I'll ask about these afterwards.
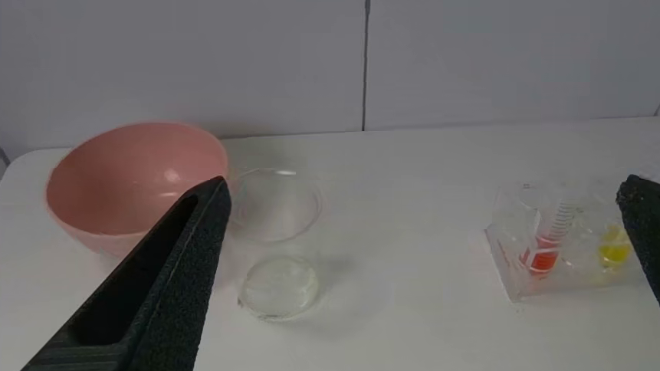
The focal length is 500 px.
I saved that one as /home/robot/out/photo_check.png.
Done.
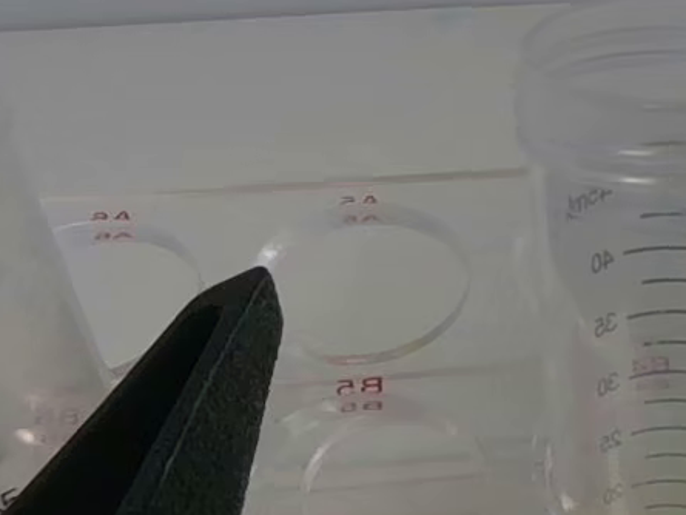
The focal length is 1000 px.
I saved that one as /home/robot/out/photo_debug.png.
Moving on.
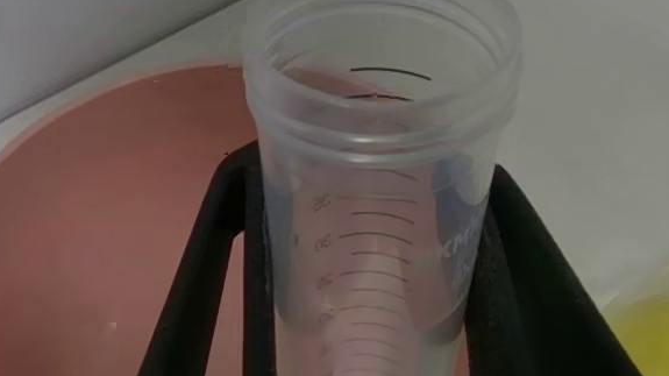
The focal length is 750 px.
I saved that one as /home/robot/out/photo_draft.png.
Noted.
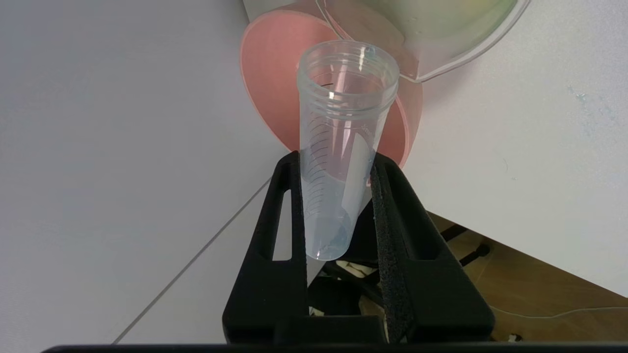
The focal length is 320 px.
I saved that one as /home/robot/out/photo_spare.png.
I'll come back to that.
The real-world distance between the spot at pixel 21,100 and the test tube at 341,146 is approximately 228 mm.
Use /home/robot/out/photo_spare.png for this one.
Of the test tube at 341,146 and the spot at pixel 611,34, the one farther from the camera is the spot at pixel 611,34.
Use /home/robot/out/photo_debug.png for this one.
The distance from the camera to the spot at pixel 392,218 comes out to 246 mm.
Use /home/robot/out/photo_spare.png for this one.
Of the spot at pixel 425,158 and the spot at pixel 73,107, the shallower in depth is the spot at pixel 73,107.
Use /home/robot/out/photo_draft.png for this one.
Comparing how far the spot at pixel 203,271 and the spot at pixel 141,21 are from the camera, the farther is the spot at pixel 141,21.
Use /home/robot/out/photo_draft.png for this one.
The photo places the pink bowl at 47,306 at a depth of 209 mm.
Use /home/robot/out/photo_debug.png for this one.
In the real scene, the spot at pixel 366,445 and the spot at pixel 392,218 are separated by 66 mm, point to point.
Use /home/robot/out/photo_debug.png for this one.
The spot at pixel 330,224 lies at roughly 248 mm from the camera.
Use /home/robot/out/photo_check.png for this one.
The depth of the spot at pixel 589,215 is 494 mm.
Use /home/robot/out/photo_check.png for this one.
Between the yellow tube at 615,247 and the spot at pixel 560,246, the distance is 52 mm.
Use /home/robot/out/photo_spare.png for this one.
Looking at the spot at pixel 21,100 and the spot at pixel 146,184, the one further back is the spot at pixel 146,184.
